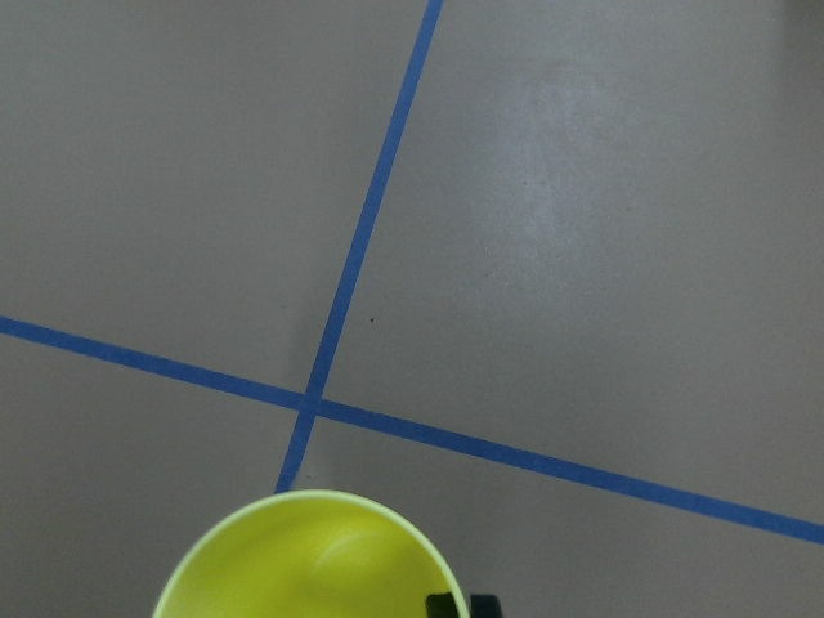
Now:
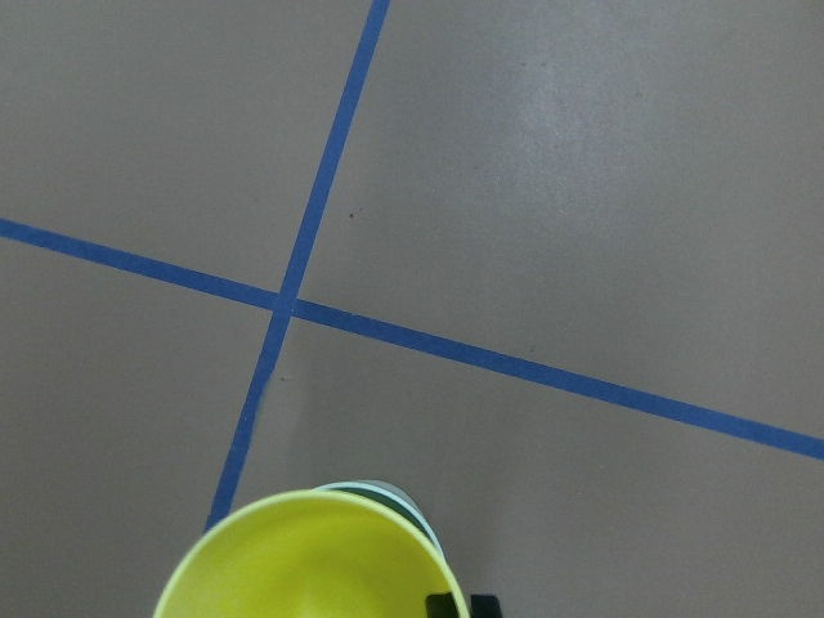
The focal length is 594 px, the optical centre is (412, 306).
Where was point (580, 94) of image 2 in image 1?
[576, 209]
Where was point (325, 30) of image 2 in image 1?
[346, 153]
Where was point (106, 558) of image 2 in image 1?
out of view
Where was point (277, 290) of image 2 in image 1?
[303, 391]
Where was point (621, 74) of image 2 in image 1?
[612, 191]
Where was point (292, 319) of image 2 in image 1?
[317, 419]
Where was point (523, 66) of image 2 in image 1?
[524, 184]
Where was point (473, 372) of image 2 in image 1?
[489, 468]
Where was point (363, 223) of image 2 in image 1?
[383, 327]
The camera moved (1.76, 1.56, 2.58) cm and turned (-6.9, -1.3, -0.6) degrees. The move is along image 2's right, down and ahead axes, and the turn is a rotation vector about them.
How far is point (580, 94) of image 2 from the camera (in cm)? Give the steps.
Match in image 1: (576, 209)
Lens distortion: small
Without the rotation = (576, 209) rotated by (6.9, 1.3, 0.6) degrees = (597, 135)
Disparity in y = 135 - 94 = 41 px
Pixels from centre = 135 - 306 = -171 px
Depth = (focal length · move down - pixels from centre · move ahead) / disparity = (594 · 1.56 - (-171) · 2.58) / 41 = (926.64 - (-441.18)) / 41 = 1367.82 / 41 = 33.4 cm
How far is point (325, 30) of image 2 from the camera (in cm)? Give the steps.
Match in image 1: (346, 153)
Lens distortion: small
Without the rotation = (346, 153) rotated by (6.9, 1.3, 0.6) degrees = (359, 74)
Disparity in y = 74 - 30 = 44 px
Pixels from centre = 74 - 306 = -232 px
Depth = (focal length · move down - pixels from centre · move ahead) / disparity = (594 · 1.56 - (-232) · 2.58) / 44 = (926.64 - (-598.56)) / 44 = 1525.2 / 44 = 34.7 cm
